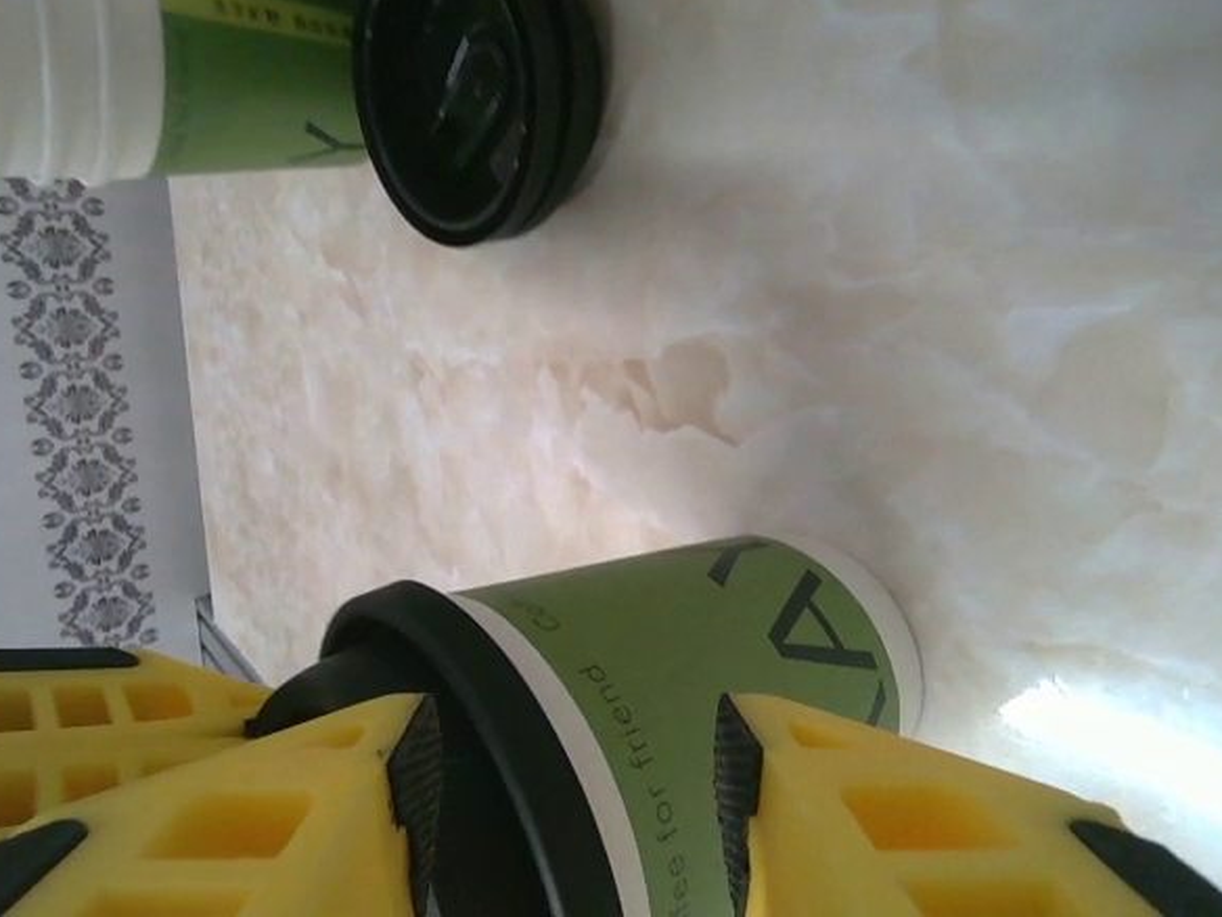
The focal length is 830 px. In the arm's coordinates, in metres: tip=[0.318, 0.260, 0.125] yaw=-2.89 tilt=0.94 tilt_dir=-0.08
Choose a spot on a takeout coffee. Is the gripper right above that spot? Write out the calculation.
Takeout coffee: pixel (699, 698)
Going straight down, the gripper lands at: (1022, 538)
Error right in the picture ≈ -0.021 m
Error up in the picture ≈ -0.019 m
Picture right, in the arm's axes = (cos(yaw), sin(yaw)) = (cos(-2.89), sin(-2.89)) = (-0.969, -0.249)
Picture up, in the arm's axes = (-sin(yaw), cos(yaw)) = (0.249, -0.969)
Move = error right * picture right + error up * picture up = -0.021 * (-0.969, -0.249) + (-0.019) * (0.249, -0.969) = (0.016, 0.024) m
Goal = tip + move = (0.318, 0.260) + (0.016, 0.024) = (0.334, 0.284) m
Length of the move = sqrt(0.016^2 + 0.024^2) = 0.029 m
Lined up (within 0.02 m)? 0.029 >= 0.02, so no
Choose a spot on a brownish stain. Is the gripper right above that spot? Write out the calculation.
Brownish stain: pixel (668, 384)
Going straight down, the gripper lands at: (1022, 538)
Error right in the picture ≈ -0.097 m
Error up in the picture ≈ 0.021 m
Picture right, in the arm's axes = (cos(yaw), sin(yaw)) = (cos(-2.89), sin(-2.89)) = (-0.969, -0.249)
Picture up, in the arm's axes = (-sin(yaw), cos(yaw)) = (0.249, -0.969)
Move = error right * picture right + error up * picture up = -0.097 * (-0.969, -0.249) + 0.021 * (0.249, -0.969) = (0.099, 0.004) m
Goal = tip + move = (0.318, 0.260) + (0.099, 0.004) = (0.417, 0.264) m
Length of the move = sqrt(0.099^2 + 0.004^2) = 0.099 m
Lined up (within 0.02 m)? 0.099 >= 0.02, so no
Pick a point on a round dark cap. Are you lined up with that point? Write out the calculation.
Round dark cap: pixel (480, 80)
Going straight down, the gripper lands at: (1022, 538)
Error right in the picture ≈ -0.152 m
Error up in the picture ≈ 0.107 m
Picture right, in the arm's axes = (cos(yaw), sin(yaw)) = (cos(-2.89), sin(-2.89)) = (-0.969, -0.249)
Picture up, in the arm's axes = (-sin(yaw), cos(yaw)) = (0.249, -0.969)
Move = error right * picture right + error up * picture up = -0.152 * (-0.969, -0.249) + 0.107 * (0.249, -0.969) = (0.174, -0.066) m
Goal = tip + move = (0.318, 0.260) + (0.174, -0.066) = (0.492, 0.194) m
Length of the move = sqrt(0.174^2 + (-0.066)^2) = 0.186 m
Lined up (within 0.02 m)? 0.186 >= 0.02, so no
